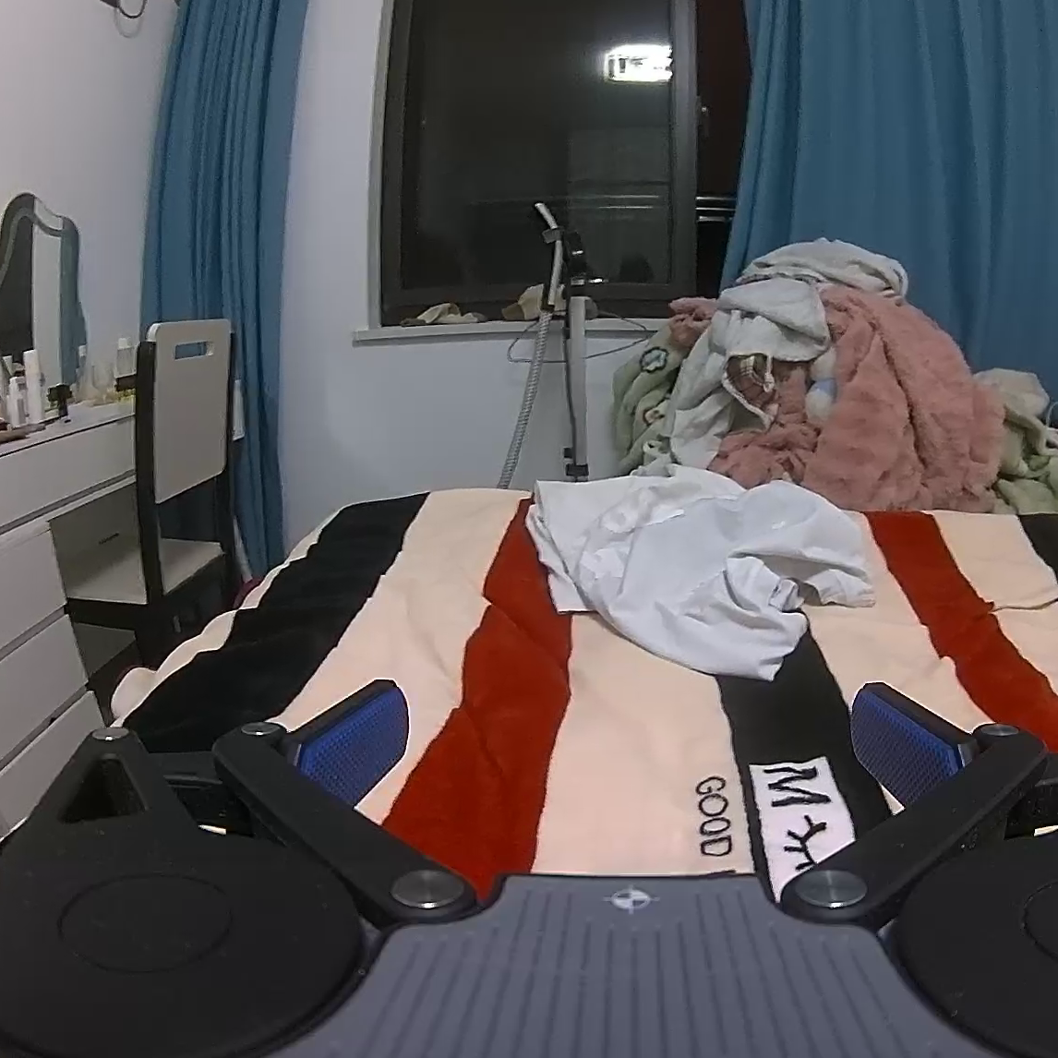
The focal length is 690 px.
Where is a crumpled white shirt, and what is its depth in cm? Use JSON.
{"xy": [699, 568], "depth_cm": 56.7}
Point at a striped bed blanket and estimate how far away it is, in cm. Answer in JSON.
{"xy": [653, 766], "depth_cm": 37.4}
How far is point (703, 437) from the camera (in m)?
1.407
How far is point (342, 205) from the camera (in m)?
1.665
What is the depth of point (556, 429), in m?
1.705
